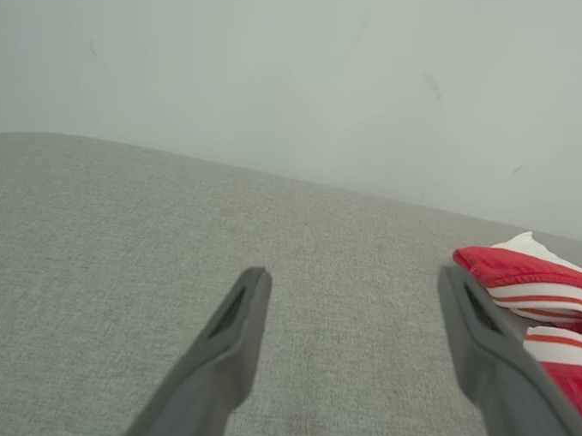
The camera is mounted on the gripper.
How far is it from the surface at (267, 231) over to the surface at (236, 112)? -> 30.4 cm
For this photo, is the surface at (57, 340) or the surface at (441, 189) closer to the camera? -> the surface at (57, 340)
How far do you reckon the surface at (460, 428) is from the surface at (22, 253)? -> 24.0 cm
